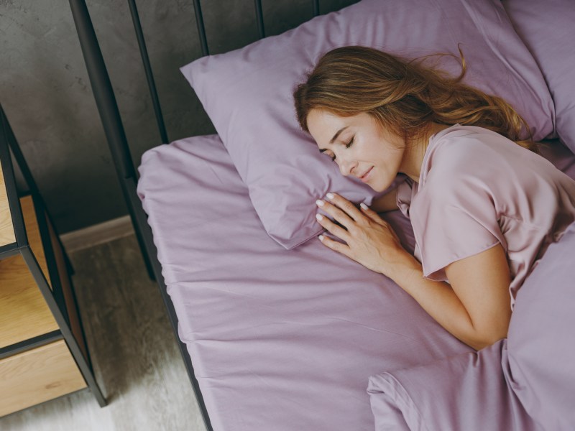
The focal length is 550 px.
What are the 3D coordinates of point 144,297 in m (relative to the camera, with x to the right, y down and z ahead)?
(-0.45, 0.26, 1.74)

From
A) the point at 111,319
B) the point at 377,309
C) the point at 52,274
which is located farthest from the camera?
the point at 111,319

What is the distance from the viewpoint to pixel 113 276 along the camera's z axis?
1.79 m

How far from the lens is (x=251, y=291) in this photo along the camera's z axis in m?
1.10

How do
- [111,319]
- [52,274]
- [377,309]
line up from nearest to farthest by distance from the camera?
[377,309]
[52,274]
[111,319]

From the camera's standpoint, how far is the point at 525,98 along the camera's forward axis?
126 centimetres

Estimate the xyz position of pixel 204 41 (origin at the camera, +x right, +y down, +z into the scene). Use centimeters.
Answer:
(-21, -43, 138)

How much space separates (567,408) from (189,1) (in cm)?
125

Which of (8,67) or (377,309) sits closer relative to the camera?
(377,309)

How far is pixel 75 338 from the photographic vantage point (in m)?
1.29

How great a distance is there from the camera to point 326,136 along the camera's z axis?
42.8 inches

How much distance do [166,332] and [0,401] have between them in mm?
469

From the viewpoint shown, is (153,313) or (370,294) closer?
(370,294)

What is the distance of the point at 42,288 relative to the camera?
1152 millimetres

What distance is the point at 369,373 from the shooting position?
971 mm

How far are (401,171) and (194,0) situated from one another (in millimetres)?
626

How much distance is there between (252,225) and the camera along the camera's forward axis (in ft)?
4.00

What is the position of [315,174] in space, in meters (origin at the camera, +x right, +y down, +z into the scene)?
(0.06, -0.09, 1.18)

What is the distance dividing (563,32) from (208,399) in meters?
1.14

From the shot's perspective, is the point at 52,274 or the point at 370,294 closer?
the point at 370,294

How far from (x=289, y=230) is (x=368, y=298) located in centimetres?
22

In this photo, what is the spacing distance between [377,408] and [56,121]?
3.89 feet

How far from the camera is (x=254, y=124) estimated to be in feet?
3.97
